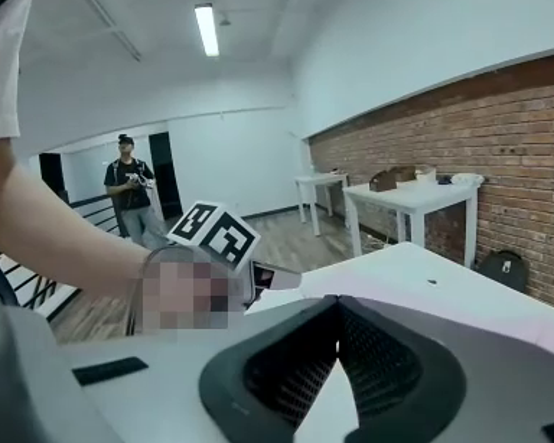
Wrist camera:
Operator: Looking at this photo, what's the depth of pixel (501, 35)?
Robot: 43 cm
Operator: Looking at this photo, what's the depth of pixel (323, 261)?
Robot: 215 cm
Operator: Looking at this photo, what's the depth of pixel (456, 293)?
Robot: 30 cm
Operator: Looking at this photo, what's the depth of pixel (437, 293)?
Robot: 32 cm
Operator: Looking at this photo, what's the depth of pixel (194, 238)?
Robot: 24 cm
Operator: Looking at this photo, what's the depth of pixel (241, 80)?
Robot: 369 cm
